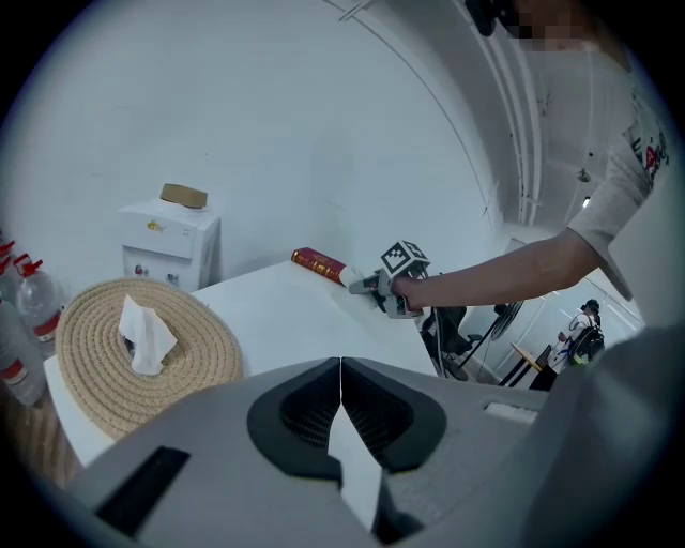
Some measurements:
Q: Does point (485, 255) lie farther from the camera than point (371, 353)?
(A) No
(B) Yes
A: (B)
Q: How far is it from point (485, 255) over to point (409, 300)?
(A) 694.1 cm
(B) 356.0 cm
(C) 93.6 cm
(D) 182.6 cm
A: (B)
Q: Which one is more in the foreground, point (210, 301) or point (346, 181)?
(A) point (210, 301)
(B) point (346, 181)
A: (A)
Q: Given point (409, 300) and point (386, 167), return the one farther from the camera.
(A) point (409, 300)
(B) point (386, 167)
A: (B)
